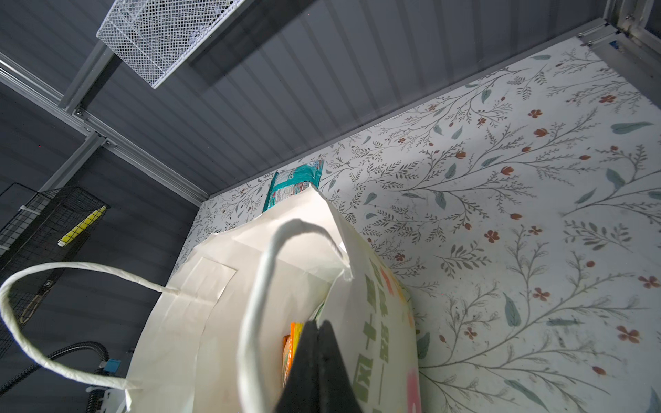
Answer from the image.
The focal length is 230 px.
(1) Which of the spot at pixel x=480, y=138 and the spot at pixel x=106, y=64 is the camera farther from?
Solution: spot at pixel x=106, y=64
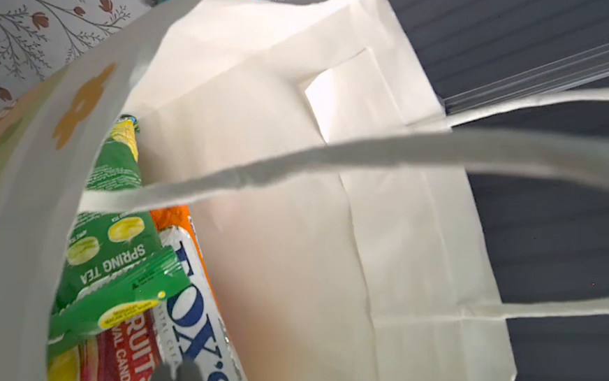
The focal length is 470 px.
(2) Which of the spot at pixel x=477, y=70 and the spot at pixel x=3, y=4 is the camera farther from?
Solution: spot at pixel x=477, y=70
